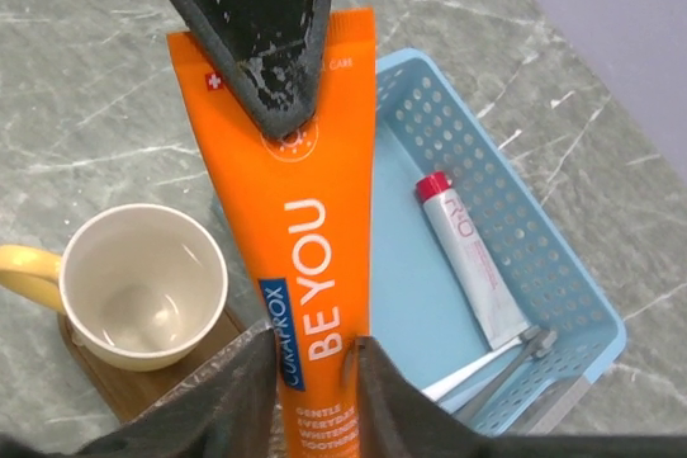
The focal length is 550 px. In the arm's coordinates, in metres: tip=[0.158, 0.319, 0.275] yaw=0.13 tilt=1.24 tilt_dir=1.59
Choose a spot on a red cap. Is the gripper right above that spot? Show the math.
Red cap: pixel (434, 183)
Going straight down, the gripper lands at: (313, 345)
Error right in the image ≈ 0.173 m
Error up in the image ≈ 0.209 m
Image right, in the arm's axes = (cos(yaw), sin(yaw)) = (cos(0.13), sin(0.13)) = (0.992, 0.130)
Image up, in the arm's axes = (-sin(yaw), cos(yaw)) = (-0.130, 0.992)
Move = error right · image right + error up · image up = 0.173 · (0.992, 0.130) + 0.209 · (-0.130, 0.992) = (0.144, 0.230) m
Target = tip + move = (0.158, 0.319) + (0.144, 0.230) = (0.302, 0.549) m
Length of the move = √(0.144² + 0.230²) = 0.271 m
Lined up (within 0.02 m)? 0.271 ≥ 0.02, so no
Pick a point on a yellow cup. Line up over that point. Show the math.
Yellow cup: pixel (136, 279)
Going straight down, the gripper lands at: (313, 345)
Error right in the image ≈ -0.060 m
Error up in the image ≈ 0.086 m
Image right, in the arm's axes = (cos(yaw), sin(yaw)) = (cos(0.13), sin(0.13)) = (0.992, 0.130)
Image up, in the arm's axes = (-sin(yaw), cos(yaw)) = (-0.130, 0.992)
Move = error right · image right + error up · image up = -0.060 · (0.992, 0.130) + 0.086 · (-0.130, 0.992) = (-0.071, 0.078) m
Target = tip + move = (0.158, 0.319) + (-0.071, 0.078) = (0.087, 0.397) m
Length of the move = √((-0.071)² + 0.078²) = 0.105 m
Lined up before moving (within 0.02 m)? 0.105 ≥ 0.02, so no
